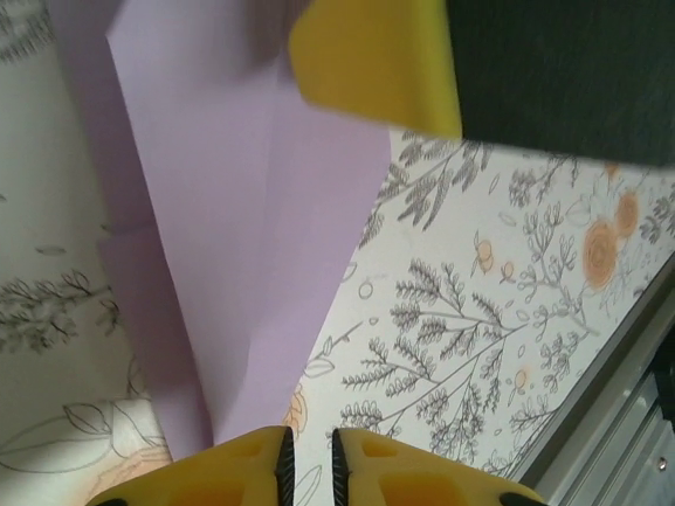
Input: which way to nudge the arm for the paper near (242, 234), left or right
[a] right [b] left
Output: b
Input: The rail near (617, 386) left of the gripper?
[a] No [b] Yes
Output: a
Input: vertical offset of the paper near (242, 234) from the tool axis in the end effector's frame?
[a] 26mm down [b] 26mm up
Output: b
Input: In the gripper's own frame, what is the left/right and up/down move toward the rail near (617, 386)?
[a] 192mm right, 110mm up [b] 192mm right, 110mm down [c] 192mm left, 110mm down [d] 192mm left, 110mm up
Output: b
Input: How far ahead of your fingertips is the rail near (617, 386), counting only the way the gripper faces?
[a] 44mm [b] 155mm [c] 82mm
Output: b
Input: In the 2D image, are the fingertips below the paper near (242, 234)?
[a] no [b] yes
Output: b
